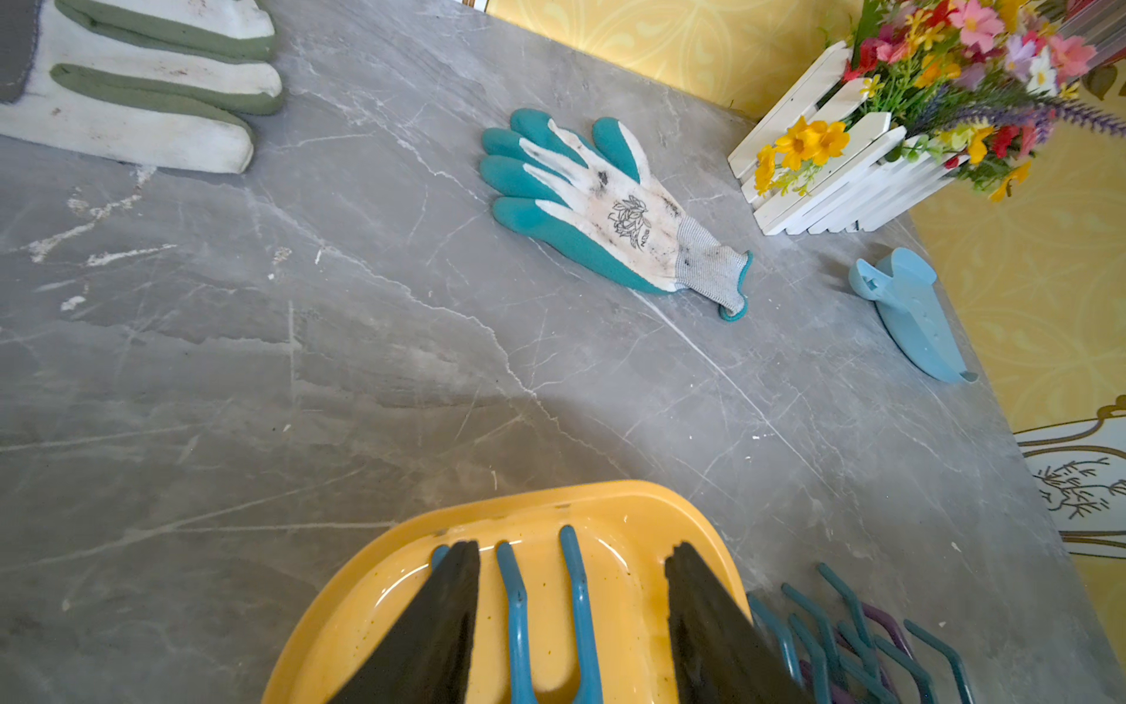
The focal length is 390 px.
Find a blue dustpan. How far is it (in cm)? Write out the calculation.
Pixel: (897, 282)
Opposite edges: (879, 262), (973, 381)
Apparent size = √((973 - 879)² + (381 - 262)²) = 152 px
Physical size ≈ 15.6 cm
Depth = focal length · physical size / apparent size = 390 · 15.6 / 152 = 40.0 cm
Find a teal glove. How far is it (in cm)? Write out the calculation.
Pixel: (584, 199)
Opposite edges: (484, 134), (747, 267)
Apparent size = √((747 - 484)² + (267 - 134)²) = 295 px
Physical size ≈ 22.5 cm
Depth = focal length · physical size / apparent size = 390 · 22.5 / 295 = 29.7 cm
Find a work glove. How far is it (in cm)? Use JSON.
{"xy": [142, 74], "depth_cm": 20.0}
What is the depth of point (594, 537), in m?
0.210
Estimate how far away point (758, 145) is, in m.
0.377
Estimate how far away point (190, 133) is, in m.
0.200
